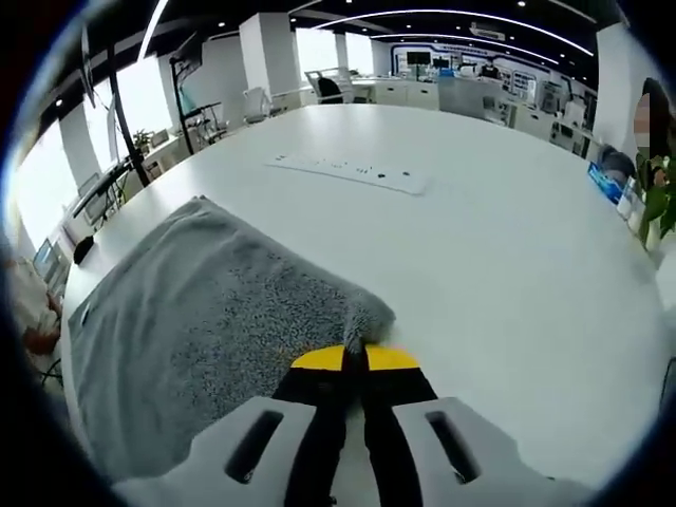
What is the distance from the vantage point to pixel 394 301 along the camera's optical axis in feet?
0.493

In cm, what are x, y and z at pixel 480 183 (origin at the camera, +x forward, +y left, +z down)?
(25.8, -17.7, -8.6)

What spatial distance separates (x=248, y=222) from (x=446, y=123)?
0.561 meters

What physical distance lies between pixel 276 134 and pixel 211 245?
45.2cm

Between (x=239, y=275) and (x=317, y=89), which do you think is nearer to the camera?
(x=239, y=275)

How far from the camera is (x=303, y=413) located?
0.056m

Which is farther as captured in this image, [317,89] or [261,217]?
[317,89]

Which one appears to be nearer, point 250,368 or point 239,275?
point 250,368

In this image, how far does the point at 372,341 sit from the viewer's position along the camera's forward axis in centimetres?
11.9

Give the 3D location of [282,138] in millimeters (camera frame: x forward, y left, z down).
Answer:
(481, 161, -261)

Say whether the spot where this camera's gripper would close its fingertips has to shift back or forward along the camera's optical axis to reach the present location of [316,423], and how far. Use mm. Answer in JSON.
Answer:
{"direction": "back", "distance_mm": 74}

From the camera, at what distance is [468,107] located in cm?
153.5

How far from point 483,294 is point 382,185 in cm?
17.4

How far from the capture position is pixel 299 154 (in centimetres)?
37.6

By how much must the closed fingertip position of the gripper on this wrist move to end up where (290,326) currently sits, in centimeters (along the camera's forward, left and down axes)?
(0.7, 4.9, -0.4)

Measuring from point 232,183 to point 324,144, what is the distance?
19.0 cm

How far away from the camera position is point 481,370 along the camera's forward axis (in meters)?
0.105

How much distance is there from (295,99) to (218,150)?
3.706 metres

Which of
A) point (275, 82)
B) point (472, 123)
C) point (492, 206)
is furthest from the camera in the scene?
point (275, 82)

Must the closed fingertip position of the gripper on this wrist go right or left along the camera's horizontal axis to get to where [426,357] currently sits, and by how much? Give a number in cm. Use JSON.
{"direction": "right", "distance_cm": 3.5}

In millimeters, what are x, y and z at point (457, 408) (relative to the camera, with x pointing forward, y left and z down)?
(52, -35, 52)

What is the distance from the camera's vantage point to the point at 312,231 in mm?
212

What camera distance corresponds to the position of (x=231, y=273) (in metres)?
0.171

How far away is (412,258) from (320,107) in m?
0.911

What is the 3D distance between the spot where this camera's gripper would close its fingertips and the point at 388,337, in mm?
13

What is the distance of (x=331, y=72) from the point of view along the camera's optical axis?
207.0 centimetres

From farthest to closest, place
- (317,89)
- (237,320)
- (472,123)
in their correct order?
(317,89) → (472,123) → (237,320)
